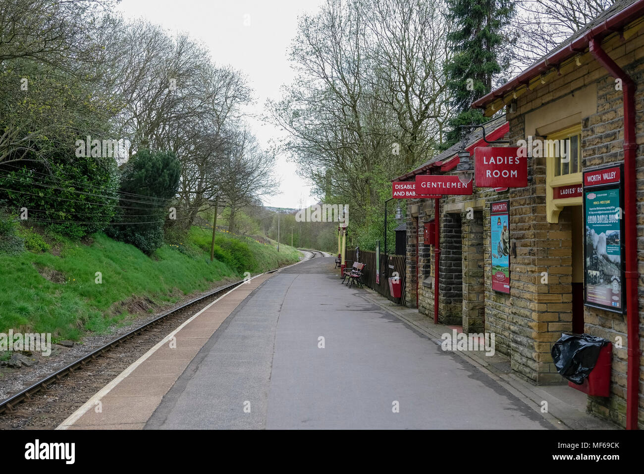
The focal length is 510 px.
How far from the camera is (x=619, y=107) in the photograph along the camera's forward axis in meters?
5.27

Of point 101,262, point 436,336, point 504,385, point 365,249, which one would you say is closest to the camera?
point 504,385

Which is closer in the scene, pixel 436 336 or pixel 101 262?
pixel 436 336

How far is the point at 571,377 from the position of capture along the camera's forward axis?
546 centimetres

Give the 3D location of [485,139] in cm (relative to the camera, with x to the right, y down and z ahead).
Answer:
(265, -158, 823)

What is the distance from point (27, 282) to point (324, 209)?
2969 centimetres

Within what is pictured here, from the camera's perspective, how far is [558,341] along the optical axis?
18.7 feet

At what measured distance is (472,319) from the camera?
424 inches

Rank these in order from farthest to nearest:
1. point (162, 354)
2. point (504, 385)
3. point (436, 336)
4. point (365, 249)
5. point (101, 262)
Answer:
point (365, 249)
point (101, 262)
point (436, 336)
point (162, 354)
point (504, 385)

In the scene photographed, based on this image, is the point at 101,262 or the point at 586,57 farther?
the point at 101,262

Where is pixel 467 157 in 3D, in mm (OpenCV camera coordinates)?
(2689, -1456, 9359)

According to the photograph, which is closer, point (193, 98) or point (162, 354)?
point (162, 354)

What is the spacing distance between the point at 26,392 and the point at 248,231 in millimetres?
55190

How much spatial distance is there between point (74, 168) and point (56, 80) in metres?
5.74

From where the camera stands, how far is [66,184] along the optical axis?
56.3ft

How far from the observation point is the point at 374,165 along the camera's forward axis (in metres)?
27.0

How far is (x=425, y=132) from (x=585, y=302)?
73.2 ft

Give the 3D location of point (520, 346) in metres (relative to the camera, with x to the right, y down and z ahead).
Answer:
(2.89, 1.59, 7.38)

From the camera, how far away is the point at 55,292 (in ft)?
43.0

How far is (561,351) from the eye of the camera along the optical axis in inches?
220

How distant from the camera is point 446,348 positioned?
31.6 feet

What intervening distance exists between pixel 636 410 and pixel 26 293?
469 inches

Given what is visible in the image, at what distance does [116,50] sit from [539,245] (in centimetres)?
2321
